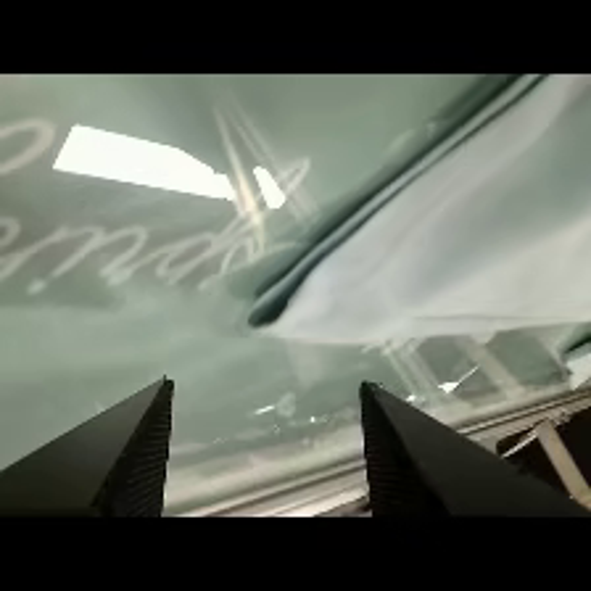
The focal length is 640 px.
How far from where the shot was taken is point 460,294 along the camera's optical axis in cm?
29.0

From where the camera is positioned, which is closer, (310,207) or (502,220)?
(310,207)

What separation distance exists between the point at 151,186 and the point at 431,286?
15.5 cm

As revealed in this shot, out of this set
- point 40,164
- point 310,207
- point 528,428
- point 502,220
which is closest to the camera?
point 40,164

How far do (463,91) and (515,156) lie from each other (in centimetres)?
5.3

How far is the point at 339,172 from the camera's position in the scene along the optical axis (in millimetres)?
173

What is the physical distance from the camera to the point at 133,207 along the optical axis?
0.482ft

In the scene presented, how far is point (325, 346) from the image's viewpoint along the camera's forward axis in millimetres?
264

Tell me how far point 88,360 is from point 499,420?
510 mm

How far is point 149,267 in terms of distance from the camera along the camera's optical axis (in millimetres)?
167

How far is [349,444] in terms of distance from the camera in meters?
0.410

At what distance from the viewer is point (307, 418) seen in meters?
0.327

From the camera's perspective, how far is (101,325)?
7.03 inches

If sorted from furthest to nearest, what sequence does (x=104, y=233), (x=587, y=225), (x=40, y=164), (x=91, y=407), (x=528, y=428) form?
(x=528, y=428) > (x=587, y=225) > (x=91, y=407) > (x=104, y=233) > (x=40, y=164)

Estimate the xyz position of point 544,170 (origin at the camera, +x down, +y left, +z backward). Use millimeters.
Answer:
(-50, -100, -234)

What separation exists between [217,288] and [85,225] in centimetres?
5.5

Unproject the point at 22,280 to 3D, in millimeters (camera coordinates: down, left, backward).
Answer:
(-6, 60, -151)

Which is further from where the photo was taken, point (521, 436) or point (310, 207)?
point (521, 436)

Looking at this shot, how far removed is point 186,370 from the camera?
223mm

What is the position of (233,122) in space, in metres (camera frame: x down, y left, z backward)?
(-0.041, 0.009, -0.142)

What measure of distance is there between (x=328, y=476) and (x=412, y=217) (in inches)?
10.56

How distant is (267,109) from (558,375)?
0.502m

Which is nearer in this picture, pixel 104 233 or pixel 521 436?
pixel 104 233
